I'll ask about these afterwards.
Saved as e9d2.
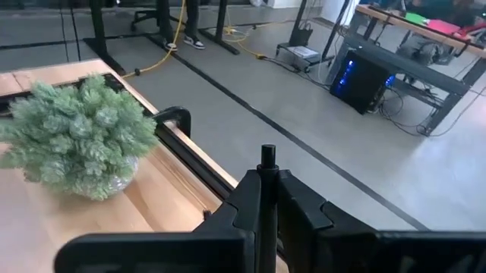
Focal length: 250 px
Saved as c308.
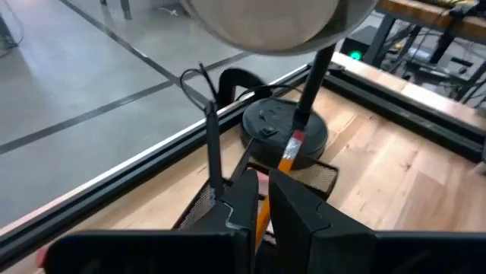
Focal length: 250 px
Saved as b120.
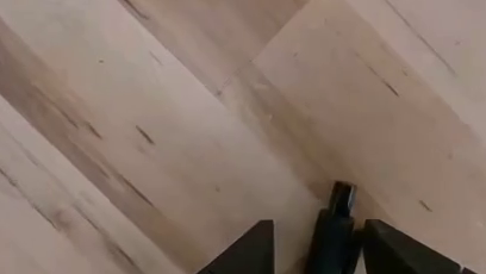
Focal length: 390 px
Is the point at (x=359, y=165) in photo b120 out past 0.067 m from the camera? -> Yes
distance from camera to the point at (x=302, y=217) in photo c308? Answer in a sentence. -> The point at (x=302, y=217) in photo c308 sits about 0.06 m away.
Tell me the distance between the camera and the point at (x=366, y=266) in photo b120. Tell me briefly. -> Close to 0.10 m.
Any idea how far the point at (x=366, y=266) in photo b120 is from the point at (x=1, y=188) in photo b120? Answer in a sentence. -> The distance is about 0.11 m.
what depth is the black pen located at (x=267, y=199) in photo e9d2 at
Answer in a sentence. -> It's 0.10 m away.
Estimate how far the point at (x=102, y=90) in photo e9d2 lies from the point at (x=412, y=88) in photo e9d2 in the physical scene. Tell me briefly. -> About 2.98 m apart.
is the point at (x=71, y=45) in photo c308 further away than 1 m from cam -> Yes
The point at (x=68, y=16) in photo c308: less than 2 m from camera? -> No
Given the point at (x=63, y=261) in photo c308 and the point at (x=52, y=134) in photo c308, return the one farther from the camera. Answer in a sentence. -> I'd go with the point at (x=52, y=134) in photo c308.
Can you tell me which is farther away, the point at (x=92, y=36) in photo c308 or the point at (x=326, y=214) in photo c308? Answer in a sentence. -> The point at (x=92, y=36) in photo c308 sits farther back.
